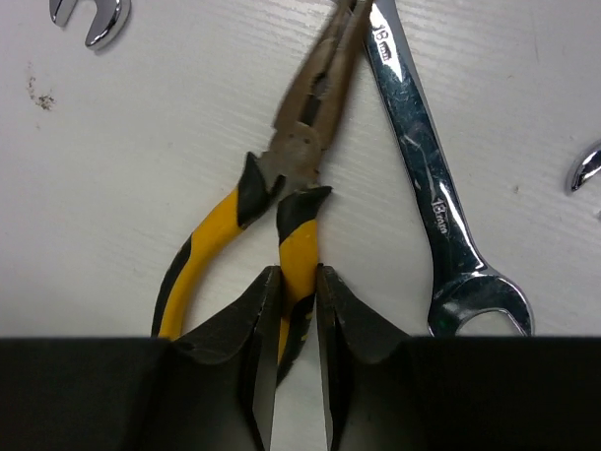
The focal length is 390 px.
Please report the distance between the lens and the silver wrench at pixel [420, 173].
135 mm
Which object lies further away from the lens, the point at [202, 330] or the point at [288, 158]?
the point at [288, 158]
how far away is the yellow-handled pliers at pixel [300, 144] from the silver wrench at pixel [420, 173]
43 mm
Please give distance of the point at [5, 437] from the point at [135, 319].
154 mm
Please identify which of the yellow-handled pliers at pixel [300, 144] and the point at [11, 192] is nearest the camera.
the yellow-handled pliers at pixel [300, 144]
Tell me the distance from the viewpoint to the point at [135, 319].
172 mm
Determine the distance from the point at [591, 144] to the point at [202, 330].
133 mm
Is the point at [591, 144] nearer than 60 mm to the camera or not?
no
